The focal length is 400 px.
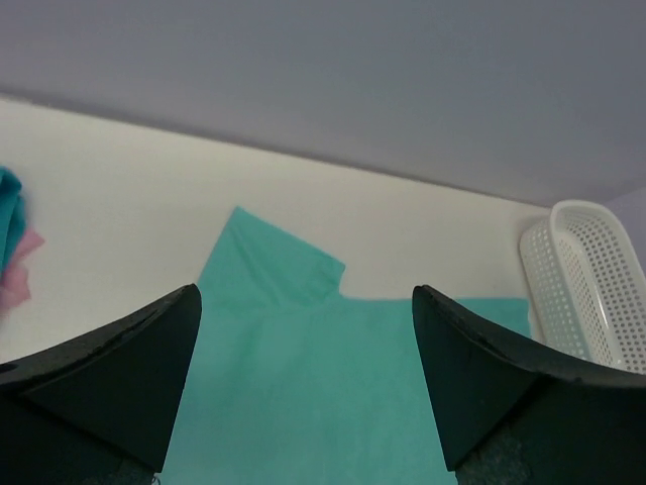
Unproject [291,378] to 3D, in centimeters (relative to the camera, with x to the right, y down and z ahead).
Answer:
(-3.3, 14.5, 43.7)

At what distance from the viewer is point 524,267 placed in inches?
27.91

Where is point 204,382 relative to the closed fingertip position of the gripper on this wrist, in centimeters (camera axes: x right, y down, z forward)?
(-11.4, 12.1, 25.6)

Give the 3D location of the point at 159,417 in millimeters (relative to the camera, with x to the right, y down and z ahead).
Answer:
(-45, 48, 111)

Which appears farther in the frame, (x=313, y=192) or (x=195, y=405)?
(x=313, y=192)

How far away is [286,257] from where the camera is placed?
0.499 metres

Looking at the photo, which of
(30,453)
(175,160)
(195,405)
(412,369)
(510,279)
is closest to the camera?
(30,453)

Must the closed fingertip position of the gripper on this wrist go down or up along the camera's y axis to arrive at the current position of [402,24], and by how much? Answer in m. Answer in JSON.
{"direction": "up", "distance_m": 0.216}

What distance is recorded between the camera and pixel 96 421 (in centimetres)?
8.1

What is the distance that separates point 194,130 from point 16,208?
20.8 cm

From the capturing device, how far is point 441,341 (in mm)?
114

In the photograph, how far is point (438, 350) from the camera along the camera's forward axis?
11.8 cm

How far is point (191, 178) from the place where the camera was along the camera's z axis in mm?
475

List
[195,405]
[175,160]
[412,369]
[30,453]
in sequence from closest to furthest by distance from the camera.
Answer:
[30,453] → [195,405] → [175,160] → [412,369]

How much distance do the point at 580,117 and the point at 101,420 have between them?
0.606 metres

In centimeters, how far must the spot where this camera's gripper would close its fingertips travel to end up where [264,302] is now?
32.7

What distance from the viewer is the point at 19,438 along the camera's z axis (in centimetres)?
6.1

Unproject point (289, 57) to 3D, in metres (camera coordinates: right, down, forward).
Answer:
(-0.031, -0.184, 0.383)

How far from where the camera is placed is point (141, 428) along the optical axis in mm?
100

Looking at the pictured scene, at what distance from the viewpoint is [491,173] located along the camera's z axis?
64.5 cm

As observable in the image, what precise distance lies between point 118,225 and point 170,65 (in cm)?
17.3

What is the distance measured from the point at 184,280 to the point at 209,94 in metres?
0.204

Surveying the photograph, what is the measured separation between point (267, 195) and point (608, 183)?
2.055 ft

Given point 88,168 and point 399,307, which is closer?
point 88,168

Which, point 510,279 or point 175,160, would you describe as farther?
point 510,279

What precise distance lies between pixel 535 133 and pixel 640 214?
15.99 inches

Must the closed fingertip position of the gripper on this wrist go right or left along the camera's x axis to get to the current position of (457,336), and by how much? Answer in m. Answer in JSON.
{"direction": "right", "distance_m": 0.040}
